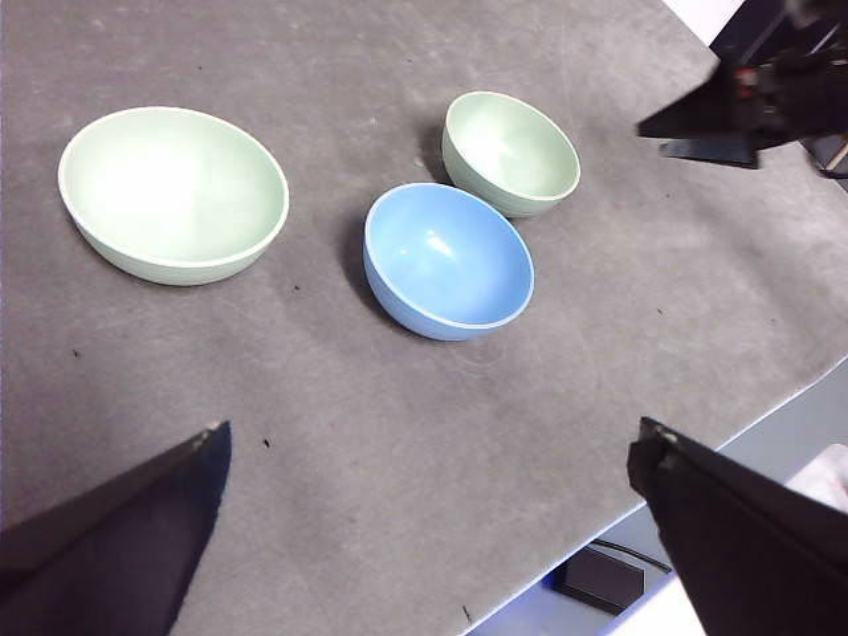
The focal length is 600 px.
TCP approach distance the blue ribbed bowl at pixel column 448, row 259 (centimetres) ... 38
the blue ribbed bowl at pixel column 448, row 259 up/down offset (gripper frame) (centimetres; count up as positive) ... -6
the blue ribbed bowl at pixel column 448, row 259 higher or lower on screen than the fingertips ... higher
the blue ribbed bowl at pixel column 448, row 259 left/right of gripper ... right
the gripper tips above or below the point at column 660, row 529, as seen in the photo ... above
